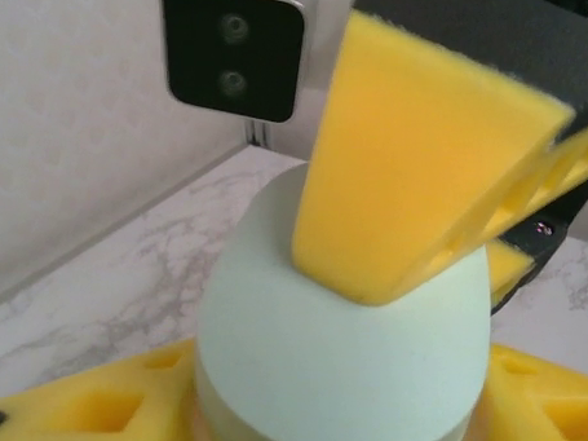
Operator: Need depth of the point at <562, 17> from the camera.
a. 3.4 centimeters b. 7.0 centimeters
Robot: b
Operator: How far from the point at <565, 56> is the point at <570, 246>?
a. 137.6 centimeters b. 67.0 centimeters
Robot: b
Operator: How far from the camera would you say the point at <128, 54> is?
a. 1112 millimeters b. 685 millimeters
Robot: b
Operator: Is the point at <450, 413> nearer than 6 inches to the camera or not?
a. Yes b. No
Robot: a
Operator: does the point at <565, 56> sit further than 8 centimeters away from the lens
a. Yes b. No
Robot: b
